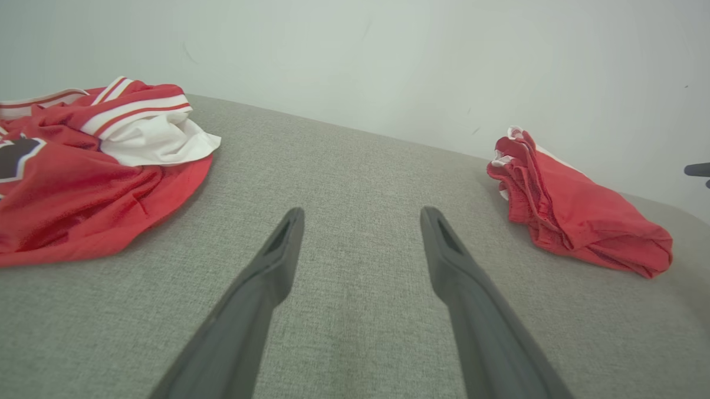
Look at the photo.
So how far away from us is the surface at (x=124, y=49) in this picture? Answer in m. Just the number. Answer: 0.535
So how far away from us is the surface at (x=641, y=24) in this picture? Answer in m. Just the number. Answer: 0.490
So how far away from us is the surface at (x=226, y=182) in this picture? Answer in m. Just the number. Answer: 0.253
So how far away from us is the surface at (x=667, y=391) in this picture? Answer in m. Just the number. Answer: 0.180
